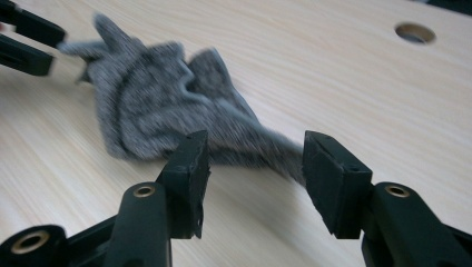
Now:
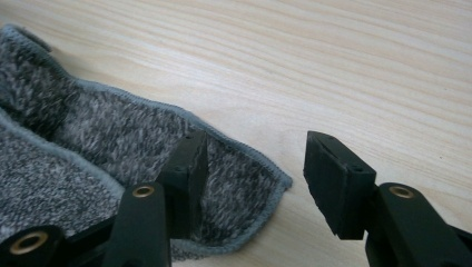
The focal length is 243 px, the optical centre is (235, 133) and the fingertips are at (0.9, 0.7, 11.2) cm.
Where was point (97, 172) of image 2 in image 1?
[227, 182]
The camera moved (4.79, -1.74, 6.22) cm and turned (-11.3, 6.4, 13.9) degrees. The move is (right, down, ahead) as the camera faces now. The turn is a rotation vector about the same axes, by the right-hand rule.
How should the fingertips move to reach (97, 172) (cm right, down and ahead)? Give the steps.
In image 1: (227, 182)
Lens distortion: small
With the camera's turn undone = (227, 182) rotated by (11.3, -6.4, -13.9) degrees = (206, 138)
Shift in x = 206 - 97 = 109 px
Pixels from centre = 206 - 235 = -29 px
Depth = (focal length * move right - pixels from centre * move ahead) / shift = (243 * 4.79 - (-29) * 6.22) / 109 = (1163.97 - (-180.38)) / 109 = 1344.35 / 109 = 12.3 cm
Right of the camera = (x - centre x) * depth / focal length = (97 - 235) * 12.3 / 243 = -7.0 cm
Down from the camera = (y - centre y) * depth / focal length = (172 - 133) * 12.3 / 243 = 2.0 cm
Offset = (right, down, depth) - fingertips = (-7.0, 2.0, 12.3) - (0.9, 0.7, 11.2) = (-7.9, 1.3, 1.1) cm
Would closing now pinch that exact spot? no
